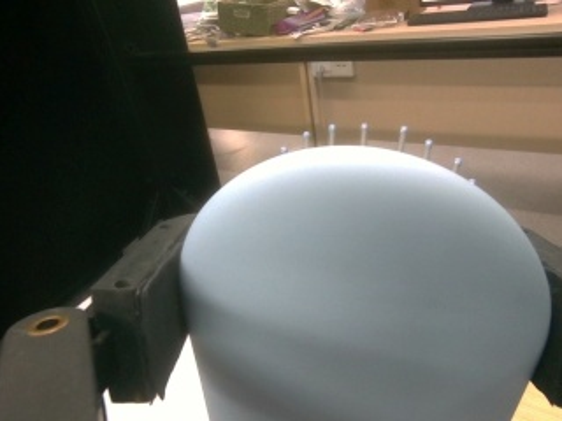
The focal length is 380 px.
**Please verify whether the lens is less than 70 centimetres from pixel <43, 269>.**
No.

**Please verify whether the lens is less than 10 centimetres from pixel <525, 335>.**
Yes.

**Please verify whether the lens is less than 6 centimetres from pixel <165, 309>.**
No.

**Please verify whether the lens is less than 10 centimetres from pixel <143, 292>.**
Yes.

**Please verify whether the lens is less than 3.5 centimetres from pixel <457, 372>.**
No.

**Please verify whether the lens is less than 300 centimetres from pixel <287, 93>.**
Yes.

